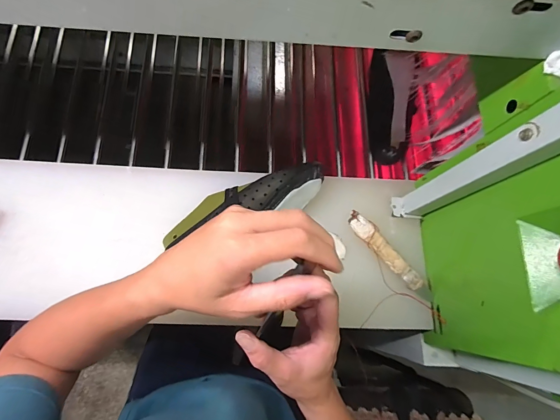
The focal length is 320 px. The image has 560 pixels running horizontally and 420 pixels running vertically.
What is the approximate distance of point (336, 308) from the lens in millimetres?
336

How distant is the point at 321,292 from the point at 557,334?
0.866 feet

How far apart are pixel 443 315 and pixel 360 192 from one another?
213 millimetres

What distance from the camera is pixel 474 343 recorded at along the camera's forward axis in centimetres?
43.1

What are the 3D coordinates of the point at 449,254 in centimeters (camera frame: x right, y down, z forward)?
(24.4, 6.5, 49.5)

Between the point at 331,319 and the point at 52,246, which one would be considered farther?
the point at 52,246

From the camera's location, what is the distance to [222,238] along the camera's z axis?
229 mm

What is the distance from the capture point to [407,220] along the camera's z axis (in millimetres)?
538

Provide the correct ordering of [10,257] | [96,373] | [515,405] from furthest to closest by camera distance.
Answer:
1. [515,405]
2. [96,373]
3. [10,257]

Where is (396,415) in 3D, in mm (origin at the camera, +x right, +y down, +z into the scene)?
(233, 418, 679)

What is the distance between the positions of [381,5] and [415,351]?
19.30 inches

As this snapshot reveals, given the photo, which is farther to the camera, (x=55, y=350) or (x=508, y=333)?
(x=508, y=333)

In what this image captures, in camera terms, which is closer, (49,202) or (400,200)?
(49,202)

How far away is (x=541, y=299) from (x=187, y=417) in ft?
1.291

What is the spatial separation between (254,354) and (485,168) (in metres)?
0.319

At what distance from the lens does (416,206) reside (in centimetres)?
51.6

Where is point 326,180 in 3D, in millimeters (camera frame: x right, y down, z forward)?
(73, -47, 519)

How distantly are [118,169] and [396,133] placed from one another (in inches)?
19.35

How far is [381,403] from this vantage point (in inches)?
28.06

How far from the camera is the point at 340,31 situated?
0.306m

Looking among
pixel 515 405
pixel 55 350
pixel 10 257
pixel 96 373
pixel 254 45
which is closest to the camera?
pixel 55 350

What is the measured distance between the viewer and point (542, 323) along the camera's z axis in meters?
0.346

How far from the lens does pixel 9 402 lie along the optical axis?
10.44 inches
